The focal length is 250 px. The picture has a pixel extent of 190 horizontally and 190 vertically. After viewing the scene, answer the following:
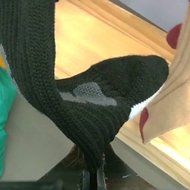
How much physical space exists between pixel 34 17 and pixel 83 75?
0.058 metres

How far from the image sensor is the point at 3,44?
74mm

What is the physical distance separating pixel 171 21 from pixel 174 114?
0.395 metres

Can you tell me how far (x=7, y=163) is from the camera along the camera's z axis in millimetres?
391

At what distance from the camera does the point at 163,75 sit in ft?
0.441

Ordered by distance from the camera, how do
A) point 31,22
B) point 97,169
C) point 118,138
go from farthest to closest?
point 118,138, point 97,169, point 31,22

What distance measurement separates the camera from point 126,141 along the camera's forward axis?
425 millimetres

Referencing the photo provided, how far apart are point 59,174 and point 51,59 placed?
0.128ft

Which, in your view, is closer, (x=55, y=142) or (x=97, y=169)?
(x=97, y=169)

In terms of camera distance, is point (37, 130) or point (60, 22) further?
point (60, 22)

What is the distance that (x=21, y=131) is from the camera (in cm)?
42.4

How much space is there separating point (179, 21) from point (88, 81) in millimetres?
543

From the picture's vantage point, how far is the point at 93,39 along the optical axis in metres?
0.559

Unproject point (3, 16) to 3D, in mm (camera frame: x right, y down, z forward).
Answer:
(-26, -22, 72)

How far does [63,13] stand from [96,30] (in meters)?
0.093

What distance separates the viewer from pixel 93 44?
0.551m

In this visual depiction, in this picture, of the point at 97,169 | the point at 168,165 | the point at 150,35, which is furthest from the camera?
the point at 150,35

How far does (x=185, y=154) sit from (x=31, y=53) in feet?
1.340

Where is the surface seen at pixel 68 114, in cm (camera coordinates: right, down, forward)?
(-0.9, 0.7, 8.3)

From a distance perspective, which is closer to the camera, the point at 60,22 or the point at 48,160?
the point at 48,160

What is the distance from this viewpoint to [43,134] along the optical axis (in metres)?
0.426

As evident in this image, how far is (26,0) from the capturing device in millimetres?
69

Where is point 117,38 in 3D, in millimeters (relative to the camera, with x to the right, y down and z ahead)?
(49, -125, 569)
